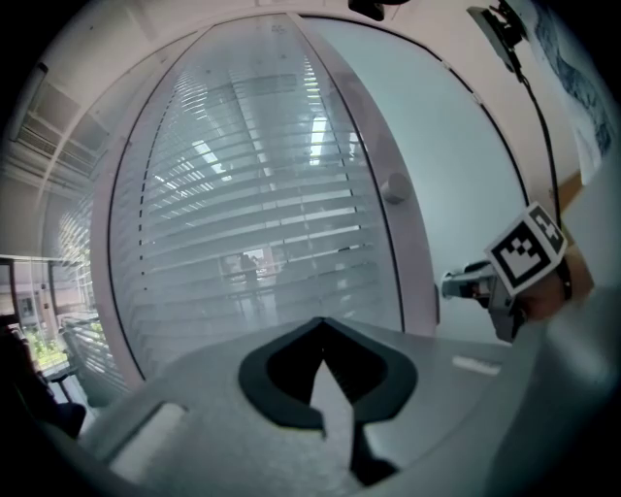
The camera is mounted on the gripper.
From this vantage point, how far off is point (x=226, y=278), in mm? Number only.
135
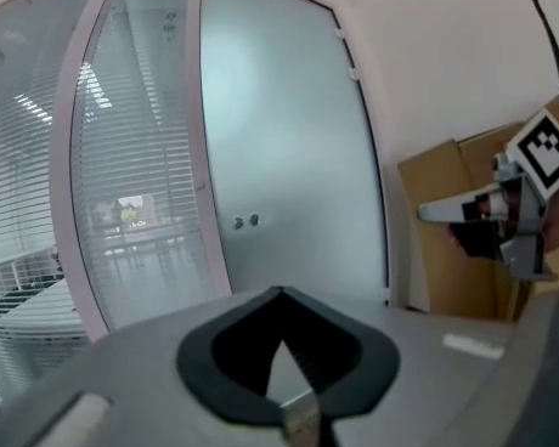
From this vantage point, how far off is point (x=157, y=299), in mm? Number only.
477
